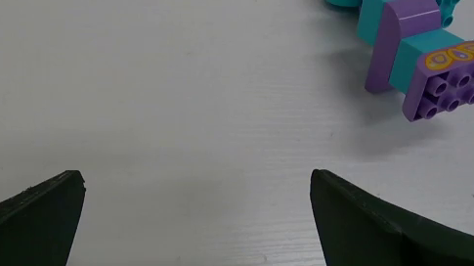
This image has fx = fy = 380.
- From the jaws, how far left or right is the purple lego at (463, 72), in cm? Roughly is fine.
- Maybe 14 cm to the right.
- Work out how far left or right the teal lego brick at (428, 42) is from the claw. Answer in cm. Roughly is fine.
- It's 13 cm to the right.
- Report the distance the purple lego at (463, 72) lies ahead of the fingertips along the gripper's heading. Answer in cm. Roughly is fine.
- Looks like 7 cm.
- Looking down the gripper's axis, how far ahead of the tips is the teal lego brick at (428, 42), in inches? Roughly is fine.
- 4 in.
